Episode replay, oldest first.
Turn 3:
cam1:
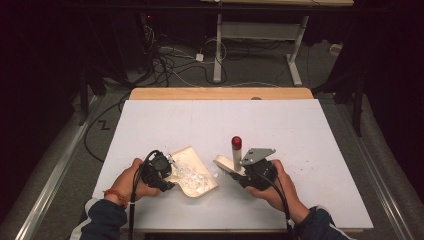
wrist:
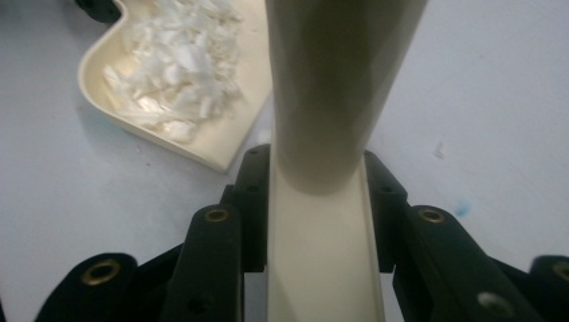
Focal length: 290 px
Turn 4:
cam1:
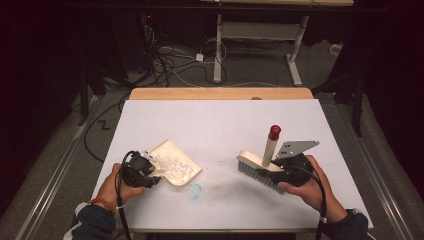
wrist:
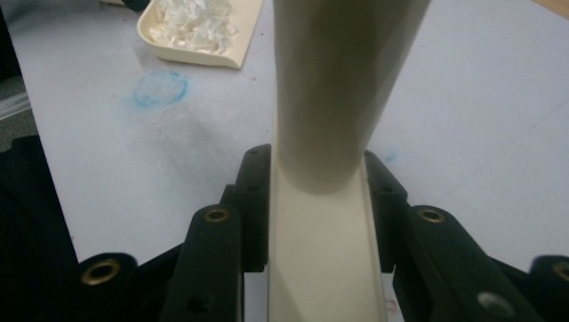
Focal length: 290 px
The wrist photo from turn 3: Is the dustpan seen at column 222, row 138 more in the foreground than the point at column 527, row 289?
no
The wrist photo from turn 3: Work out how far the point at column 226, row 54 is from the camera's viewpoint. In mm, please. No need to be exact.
213
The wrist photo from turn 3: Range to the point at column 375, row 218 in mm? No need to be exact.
81
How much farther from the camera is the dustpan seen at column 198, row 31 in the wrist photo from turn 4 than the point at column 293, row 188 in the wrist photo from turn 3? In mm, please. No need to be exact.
200
